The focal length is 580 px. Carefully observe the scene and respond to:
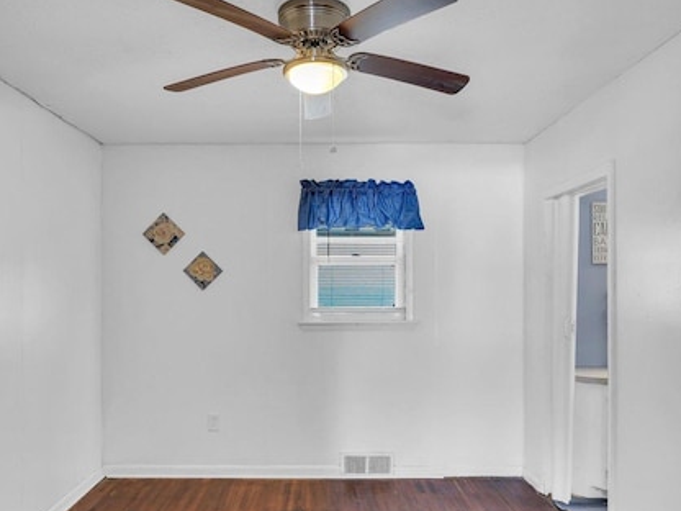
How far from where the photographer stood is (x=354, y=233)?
433 cm

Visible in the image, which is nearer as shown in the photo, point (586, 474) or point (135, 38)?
point (135, 38)

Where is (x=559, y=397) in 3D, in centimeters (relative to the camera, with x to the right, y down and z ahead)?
(140, 91, 373)

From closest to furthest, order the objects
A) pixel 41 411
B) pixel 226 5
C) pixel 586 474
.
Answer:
1. pixel 226 5
2. pixel 41 411
3. pixel 586 474

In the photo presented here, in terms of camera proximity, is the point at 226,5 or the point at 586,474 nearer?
the point at 226,5

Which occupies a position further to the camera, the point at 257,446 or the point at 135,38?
the point at 257,446

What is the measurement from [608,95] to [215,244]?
266cm

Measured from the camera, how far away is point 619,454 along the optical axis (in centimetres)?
284

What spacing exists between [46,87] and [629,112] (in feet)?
9.60

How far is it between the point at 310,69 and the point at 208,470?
3.13m

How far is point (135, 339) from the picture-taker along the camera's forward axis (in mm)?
4168

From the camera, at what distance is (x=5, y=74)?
9.27 feet

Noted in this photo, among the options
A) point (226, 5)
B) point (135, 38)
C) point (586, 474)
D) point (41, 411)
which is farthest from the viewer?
point (586, 474)

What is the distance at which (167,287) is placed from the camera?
4.20m

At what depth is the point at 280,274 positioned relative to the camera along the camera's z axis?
13.9 ft

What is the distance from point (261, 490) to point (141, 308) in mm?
1566

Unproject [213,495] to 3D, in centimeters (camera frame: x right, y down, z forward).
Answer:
(-85, 161, 375)

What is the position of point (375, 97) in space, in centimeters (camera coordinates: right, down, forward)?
(19, -87, 329)

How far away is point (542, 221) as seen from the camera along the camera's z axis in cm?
393

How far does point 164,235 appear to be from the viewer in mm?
4214

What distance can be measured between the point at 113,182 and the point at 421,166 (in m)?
2.27

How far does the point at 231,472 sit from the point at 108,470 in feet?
2.96

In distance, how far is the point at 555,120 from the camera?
12.3 ft
